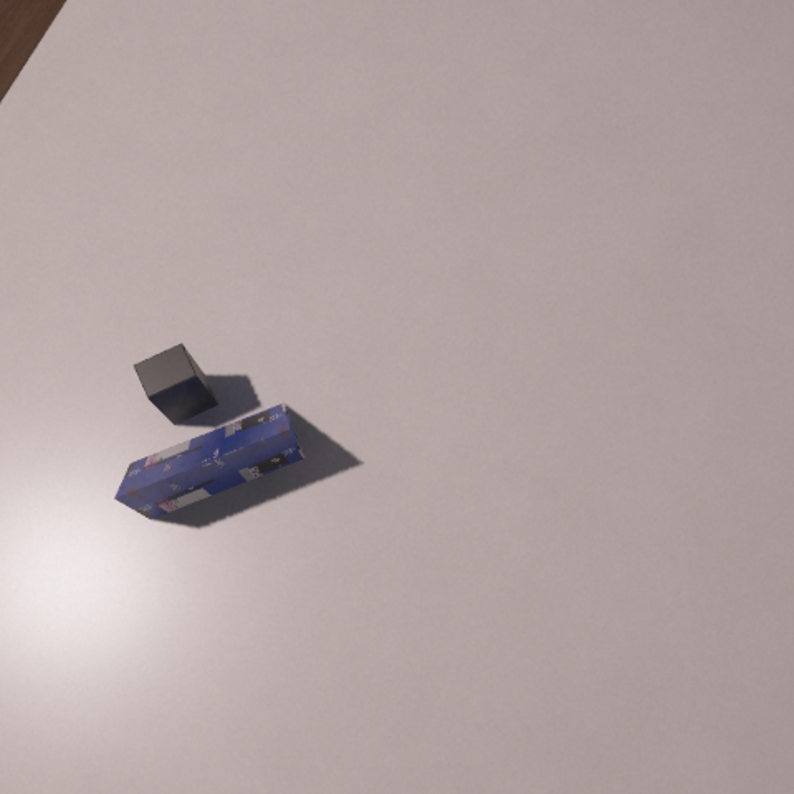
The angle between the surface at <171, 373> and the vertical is 90 degrees.
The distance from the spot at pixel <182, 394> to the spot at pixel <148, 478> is 5.8cm.
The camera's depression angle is 77 degrees.
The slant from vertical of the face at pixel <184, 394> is 0 degrees.
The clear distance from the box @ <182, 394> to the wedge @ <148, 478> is 1.2cm.
